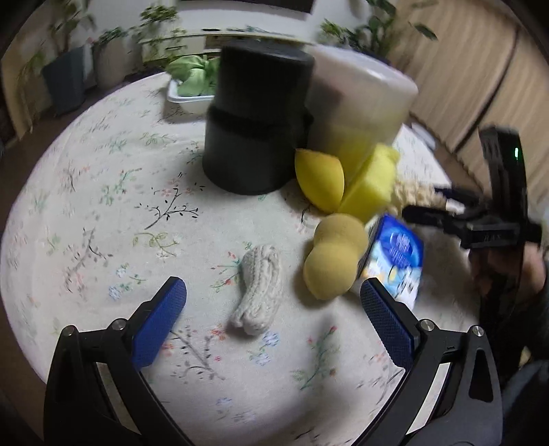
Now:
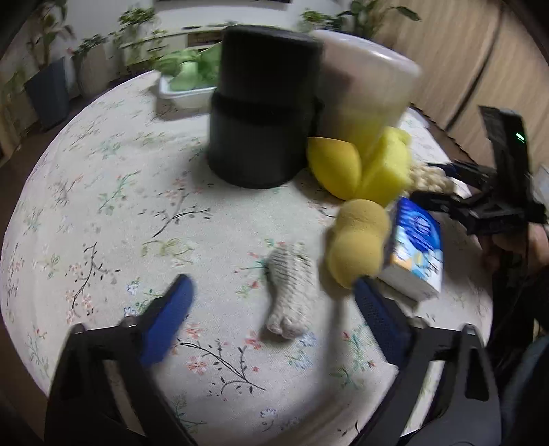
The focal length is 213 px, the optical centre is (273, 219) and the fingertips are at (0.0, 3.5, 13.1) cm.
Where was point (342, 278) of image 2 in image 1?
[314, 288]
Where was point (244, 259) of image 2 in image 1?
[222, 257]
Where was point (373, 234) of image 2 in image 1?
[350, 247]
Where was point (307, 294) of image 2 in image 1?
[269, 294]
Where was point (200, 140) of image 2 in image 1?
[199, 145]
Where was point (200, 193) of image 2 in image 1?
[191, 194]
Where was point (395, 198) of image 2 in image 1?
[378, 214]
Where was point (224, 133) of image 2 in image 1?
[217, 142]
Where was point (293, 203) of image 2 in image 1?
[276, 211]
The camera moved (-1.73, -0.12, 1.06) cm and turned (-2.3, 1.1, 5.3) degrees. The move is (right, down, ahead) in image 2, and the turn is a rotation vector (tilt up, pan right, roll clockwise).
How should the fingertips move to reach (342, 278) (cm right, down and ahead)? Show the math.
In image 1: (314, 288)
Lens distortion: too large to triangulate
Depth: about 11.9 cm
Right of the camera: about 4.2 cm
Down from the camera: about 3.5 cm
Offset = (right, down, depth) - fingertips = (4.2, 3.5, 11.9) - (0.0, 3.5, 13.1) = (4.2, 0.0, -1.2) cm
Is that point where the fingertips would close? maybe
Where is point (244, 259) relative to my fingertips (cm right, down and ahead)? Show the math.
In image 1: (222, 257)
Lens distortion: small
Corrected for the turn = (222, 257) rotated by (2.3, -1.1, -5.3) degrees = (221, 253)
Parallax in x = 221 - 244 = -23 px
Pixels from centre = 221 - 273 = -52 px
Depth = (focal length * move right - pixels from centre * move ahead) / parallax = (213 * (-1.73) - (-52) * 1.06) / (-23) = (-368.49 - (-55.12)) / (-23) = -313.37 / (-23) = 13.6 cm
Right of the camera = (x - centre x) * depth / focal length = (244 - 273) * 13.6 / 213 = -1.9 cm
Down from the camera = (y - centre y) * depth / focal length = (259 - 219) * 13.6 / 213 = 2.6 cm
Offset = (right, down, depth) - fingertips = (-1.9, 2.6, 13.6) - (0.0, 3.5, 13.1) = (-1.9, -0.9, 0.5) cm
Is that point where the fingertips would close? maybe
